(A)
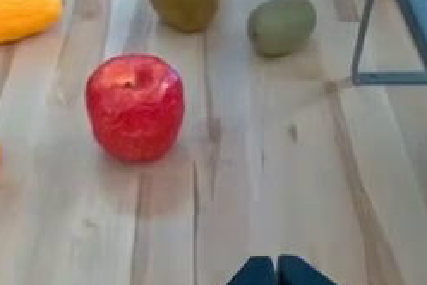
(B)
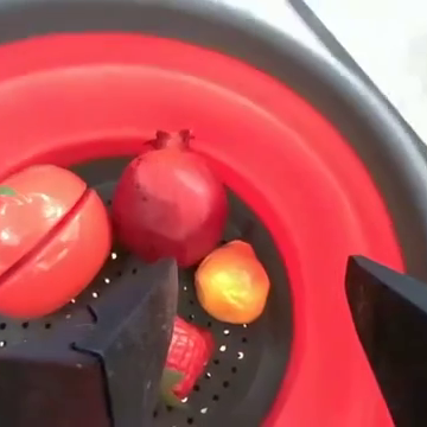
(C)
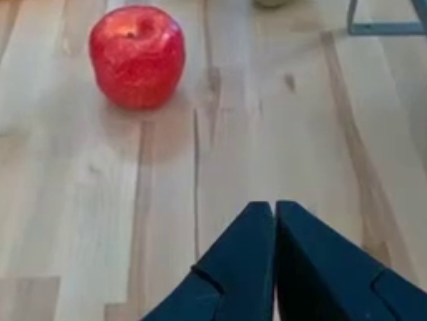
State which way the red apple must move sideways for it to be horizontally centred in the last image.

right

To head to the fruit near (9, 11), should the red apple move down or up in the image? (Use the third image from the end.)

up

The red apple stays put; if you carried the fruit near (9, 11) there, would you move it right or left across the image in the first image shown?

right

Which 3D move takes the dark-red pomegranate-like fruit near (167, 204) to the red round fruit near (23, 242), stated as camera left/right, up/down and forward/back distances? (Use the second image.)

0.044 m to the left, 0.013 m down, 0.017 m back

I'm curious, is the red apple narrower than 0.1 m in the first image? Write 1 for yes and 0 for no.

1

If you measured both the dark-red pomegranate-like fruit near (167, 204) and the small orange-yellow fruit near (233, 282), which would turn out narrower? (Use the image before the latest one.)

the small orange-yellow fruit

